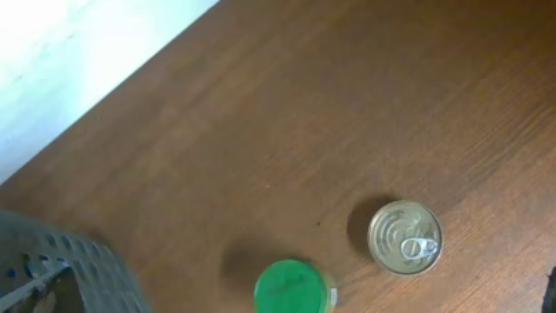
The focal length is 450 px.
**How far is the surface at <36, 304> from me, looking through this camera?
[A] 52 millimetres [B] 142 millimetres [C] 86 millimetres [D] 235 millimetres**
C

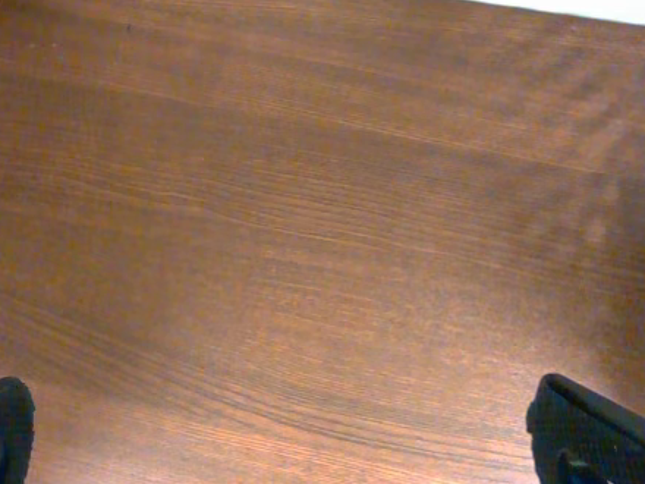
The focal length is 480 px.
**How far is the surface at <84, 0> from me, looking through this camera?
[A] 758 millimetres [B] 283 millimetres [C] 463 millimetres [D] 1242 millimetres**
C

